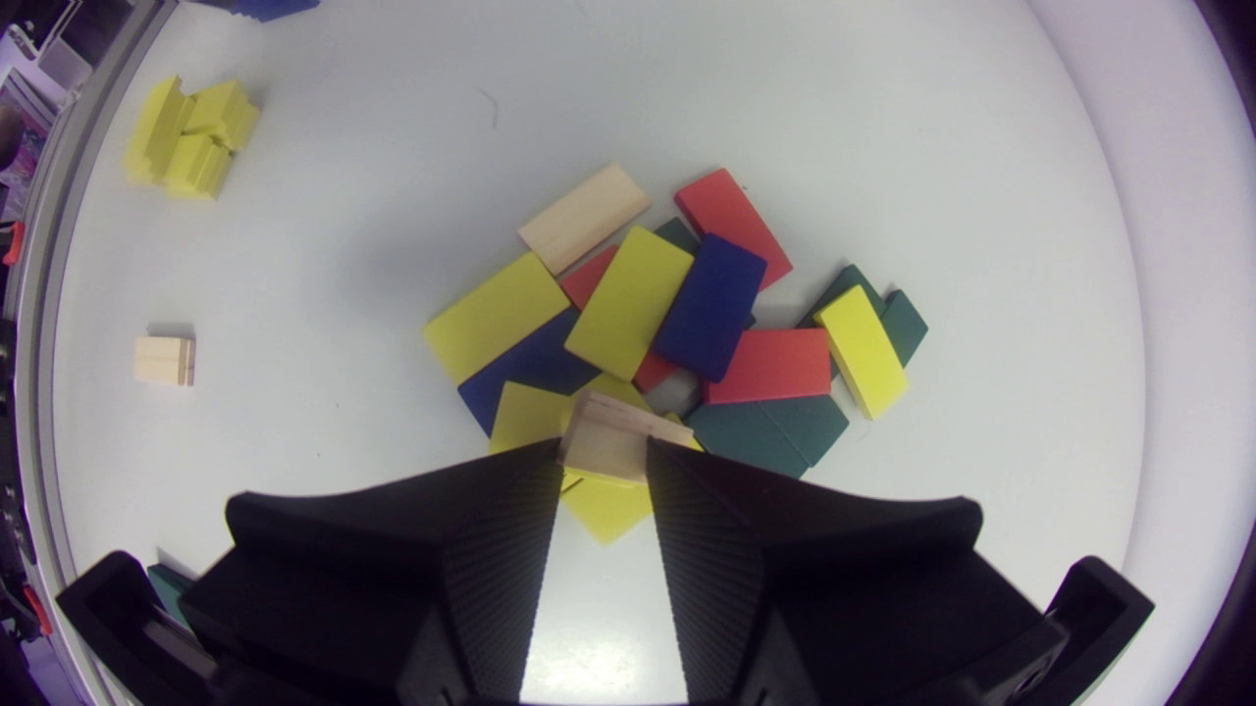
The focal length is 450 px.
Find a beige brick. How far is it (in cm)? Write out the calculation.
Pixel: (615, 435)
Edge pixels: (613, 478), (639, 409)
Size in the image = sqrt((639 - 613)^2 + (478 - 409)^2) = 74 px
Physical size: about 2.2 cm
Distance = focal length * physical size / size in the image = 450 * 2.2 / 74 = 13.4 cm
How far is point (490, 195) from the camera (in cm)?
14.0
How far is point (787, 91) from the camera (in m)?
0.16
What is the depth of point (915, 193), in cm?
15.7
